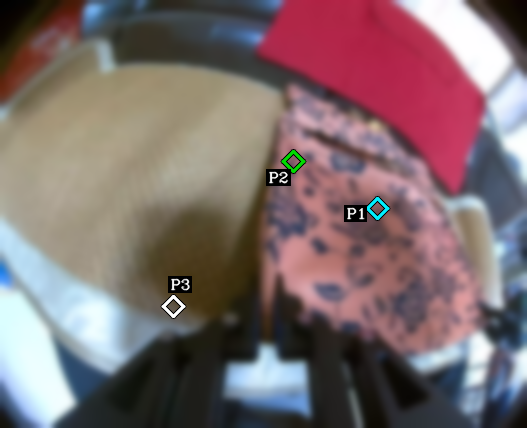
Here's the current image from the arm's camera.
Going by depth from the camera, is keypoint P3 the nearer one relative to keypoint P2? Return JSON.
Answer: {"value": true}
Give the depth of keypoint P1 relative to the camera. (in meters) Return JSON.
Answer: {"value_m": 0.247}
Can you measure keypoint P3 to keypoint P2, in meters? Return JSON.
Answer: {"value_m": 0.193}
